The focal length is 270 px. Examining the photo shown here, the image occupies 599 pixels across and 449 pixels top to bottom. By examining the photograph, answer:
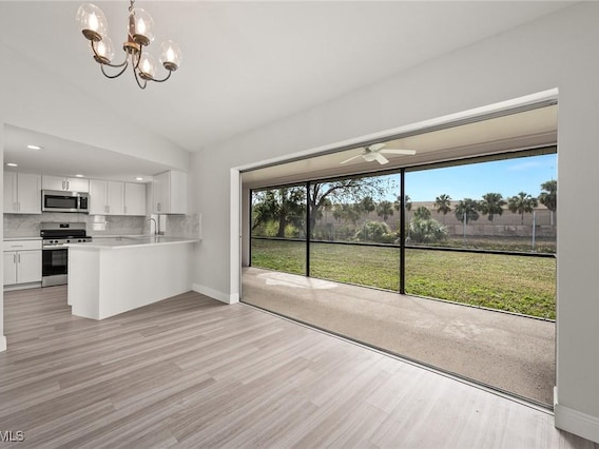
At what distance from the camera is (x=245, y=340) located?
269cm

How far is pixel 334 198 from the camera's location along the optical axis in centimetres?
604

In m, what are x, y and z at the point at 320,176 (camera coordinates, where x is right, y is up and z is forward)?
(0.43, 1.04, 5.90)

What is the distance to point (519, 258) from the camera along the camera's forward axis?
4154 mm

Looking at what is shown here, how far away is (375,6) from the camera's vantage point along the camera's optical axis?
1802mm

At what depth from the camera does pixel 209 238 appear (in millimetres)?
4306

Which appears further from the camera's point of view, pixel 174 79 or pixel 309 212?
pixel 309 212

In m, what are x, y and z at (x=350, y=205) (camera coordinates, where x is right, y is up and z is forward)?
(1.08, 0.42, 5.85)

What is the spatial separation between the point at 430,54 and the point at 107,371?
3.51m

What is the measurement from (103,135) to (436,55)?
12.3ft

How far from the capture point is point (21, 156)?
11.9 feet

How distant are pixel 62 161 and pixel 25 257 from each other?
1986mm

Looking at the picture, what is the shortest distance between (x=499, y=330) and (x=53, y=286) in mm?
7002

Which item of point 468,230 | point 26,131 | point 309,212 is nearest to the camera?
point 26,131

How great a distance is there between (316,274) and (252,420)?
15.0ft

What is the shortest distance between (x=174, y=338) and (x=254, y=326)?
850 millimetres

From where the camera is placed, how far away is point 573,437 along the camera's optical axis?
157 cm

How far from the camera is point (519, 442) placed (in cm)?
151

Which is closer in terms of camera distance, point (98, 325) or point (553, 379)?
point (553, 379)

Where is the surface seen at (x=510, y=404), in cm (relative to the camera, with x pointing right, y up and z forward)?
(139, -119, 184)

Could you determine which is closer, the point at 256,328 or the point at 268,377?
the point at 268,377

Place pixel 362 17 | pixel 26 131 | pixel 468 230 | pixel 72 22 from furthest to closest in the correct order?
pixel 468 230 > pixel 26 131 > pixel 72 22 > pixel 362 17

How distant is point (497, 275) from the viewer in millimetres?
4414
